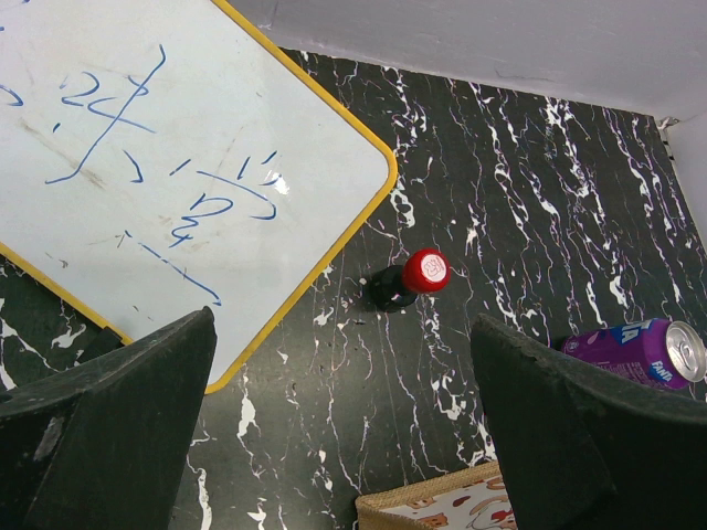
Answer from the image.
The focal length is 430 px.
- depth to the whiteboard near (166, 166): 272mm.
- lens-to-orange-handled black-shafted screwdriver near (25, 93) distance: Not in view.
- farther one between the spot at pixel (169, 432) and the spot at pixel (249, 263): The spot at pixel (249, 263).
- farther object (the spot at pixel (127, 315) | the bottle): The bottle.
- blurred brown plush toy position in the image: Blurred brown plush toy not visible.
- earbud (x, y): Earbud not found.
